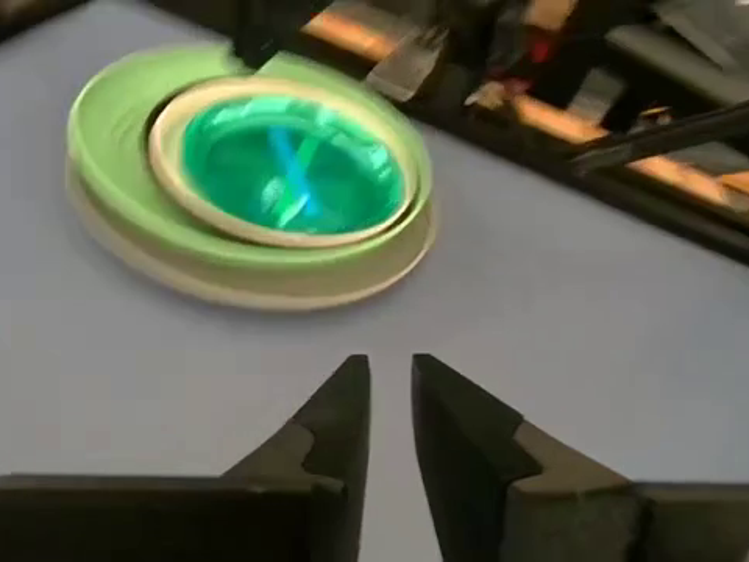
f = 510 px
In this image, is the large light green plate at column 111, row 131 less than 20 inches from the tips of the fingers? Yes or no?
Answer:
Yes.
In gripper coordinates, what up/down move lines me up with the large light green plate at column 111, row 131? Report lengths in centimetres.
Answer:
The up/down offset of the large light green plate at column 111, row 131 from the tool axis, in gripper coordinates, is 4 centimetres up.
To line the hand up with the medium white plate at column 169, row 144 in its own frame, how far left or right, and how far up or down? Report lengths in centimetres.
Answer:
The sideways and vertical offset from the gripper's axis to the medium white plate at column 169, row 144 is 13 centimetres left and 3 centimetres up.
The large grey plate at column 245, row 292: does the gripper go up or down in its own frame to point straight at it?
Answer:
In gripper coordinates, pointing straight at the large grey plate at column 245, row 292 requires the gripper to move down.
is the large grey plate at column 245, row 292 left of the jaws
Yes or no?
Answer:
Yes.
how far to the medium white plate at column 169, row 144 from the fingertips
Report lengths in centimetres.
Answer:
The fingertips are 29 centimetres from the medium white plate at column 169, row 144.
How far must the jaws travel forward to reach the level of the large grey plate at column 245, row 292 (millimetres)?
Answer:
Roughly 183 millimetres.
